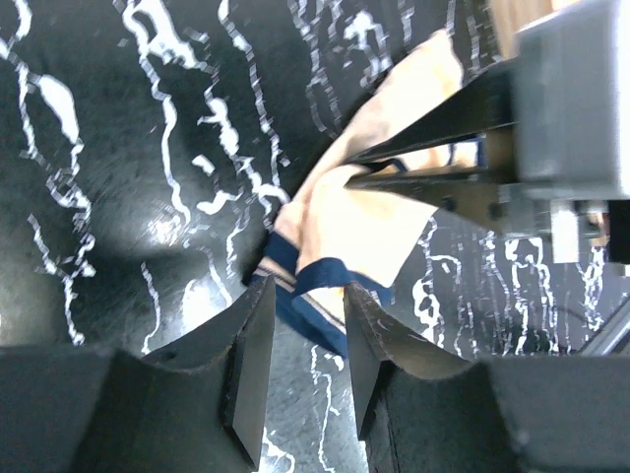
Estimate how far from the lens the point at (321, 59) is. -> about 0.232 m
Give me the range from the camera to the point at (102, 116). -> about 0.170 m
How long would a straight line from the point at (425, 22) to the point at (131, 172) be? -> about 0.234 m
Estimate how far from the lens the point at (131, 172) is. -> about 0.178 m
Could you check if the point at (425, 22) is closer to the camera than 0.4 m? -> yes
Let me check the distance from the point at (321, 59) to the point at (102, 116). -> about 0.128 m
